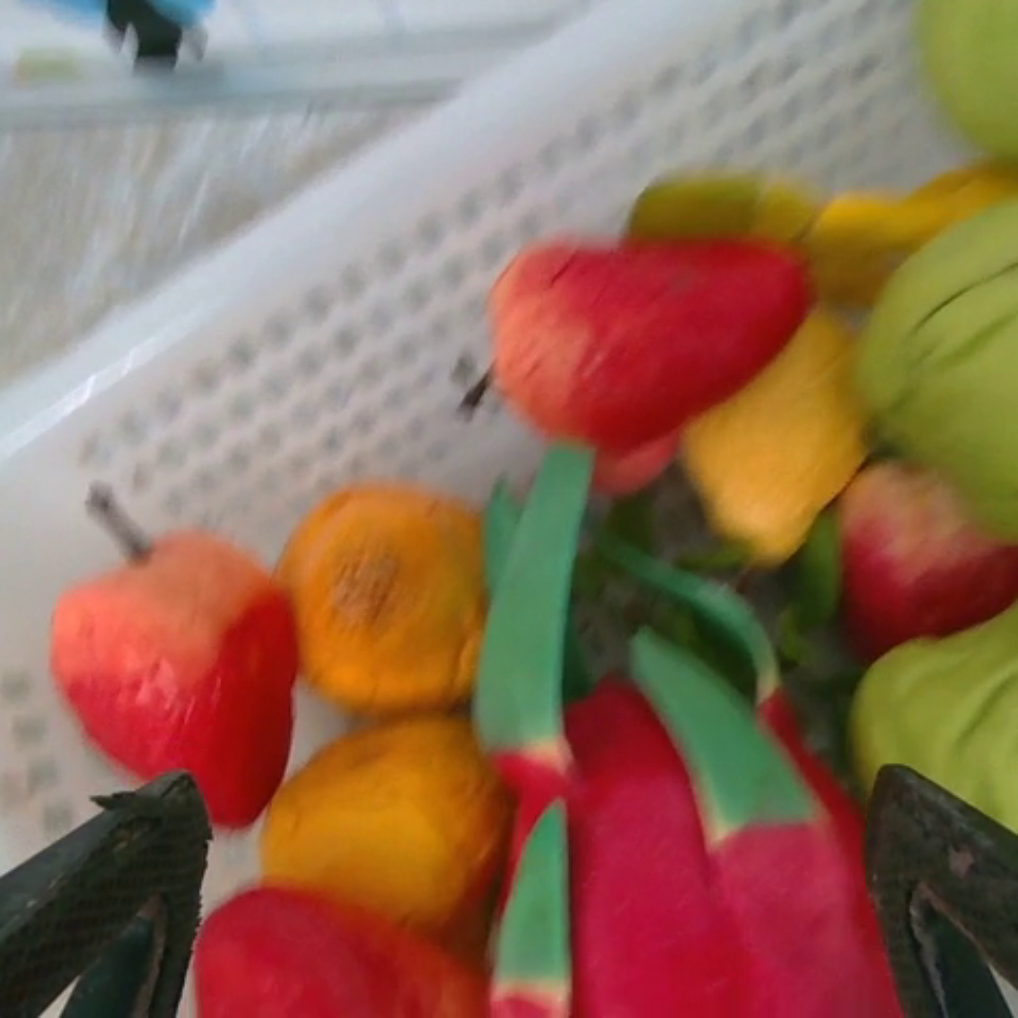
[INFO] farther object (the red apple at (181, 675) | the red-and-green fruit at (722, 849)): red apple
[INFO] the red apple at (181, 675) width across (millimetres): 61
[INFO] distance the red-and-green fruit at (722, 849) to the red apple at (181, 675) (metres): 0.115
